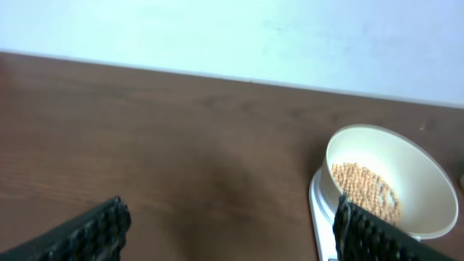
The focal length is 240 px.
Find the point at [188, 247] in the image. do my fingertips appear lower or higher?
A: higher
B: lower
A
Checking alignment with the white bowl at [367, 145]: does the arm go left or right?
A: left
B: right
B
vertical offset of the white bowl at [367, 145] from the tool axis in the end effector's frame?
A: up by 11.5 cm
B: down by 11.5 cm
B
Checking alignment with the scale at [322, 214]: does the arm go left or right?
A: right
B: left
A
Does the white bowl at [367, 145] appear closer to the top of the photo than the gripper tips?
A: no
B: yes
B
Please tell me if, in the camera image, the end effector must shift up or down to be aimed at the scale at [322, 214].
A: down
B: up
A
